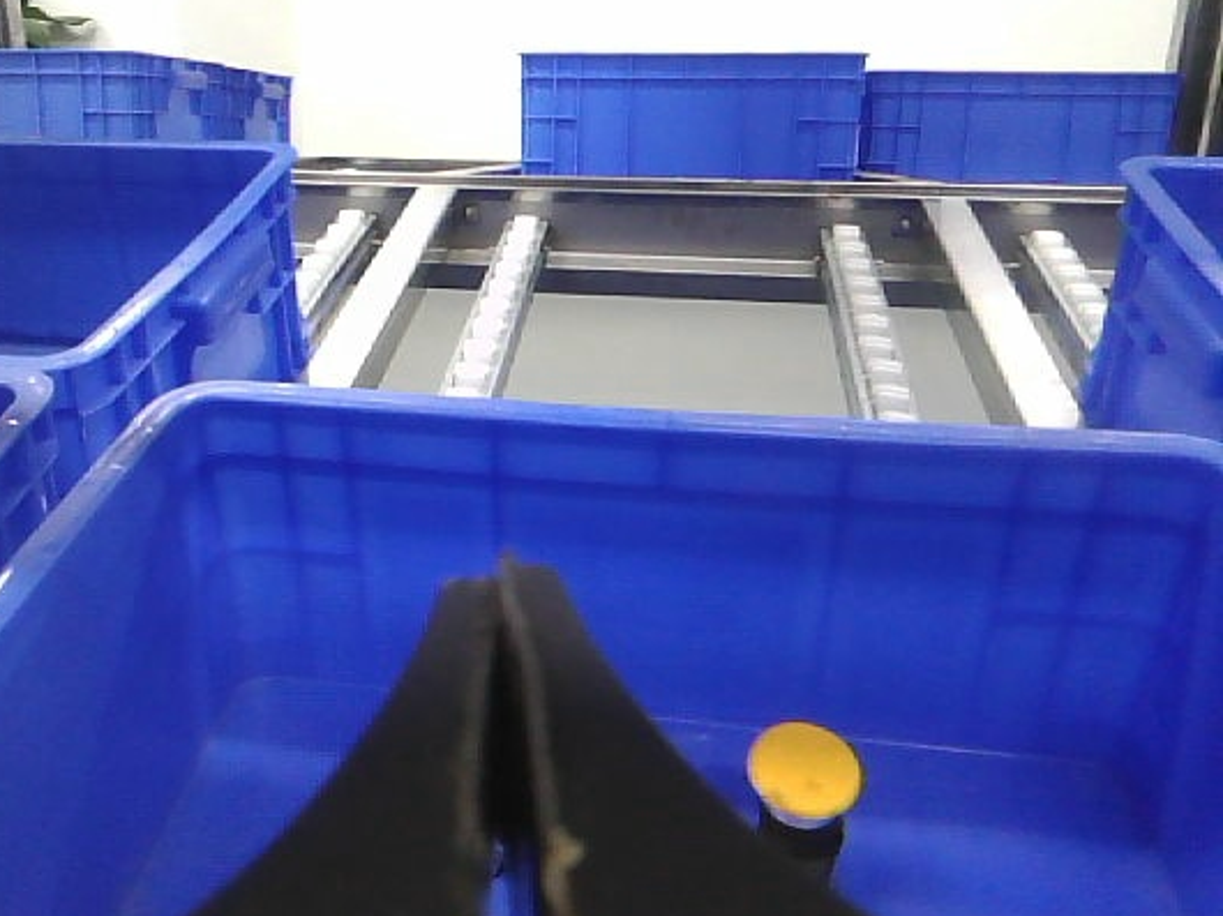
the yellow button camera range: 40.6 cm
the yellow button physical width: 3.9 cm
